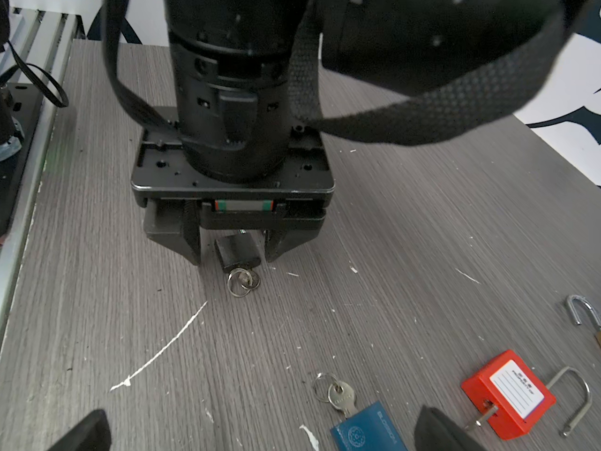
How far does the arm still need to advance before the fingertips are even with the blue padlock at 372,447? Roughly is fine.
5 cm

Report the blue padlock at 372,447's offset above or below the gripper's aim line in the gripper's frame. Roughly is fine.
Down by 10 cm

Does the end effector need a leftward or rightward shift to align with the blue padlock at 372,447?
Right

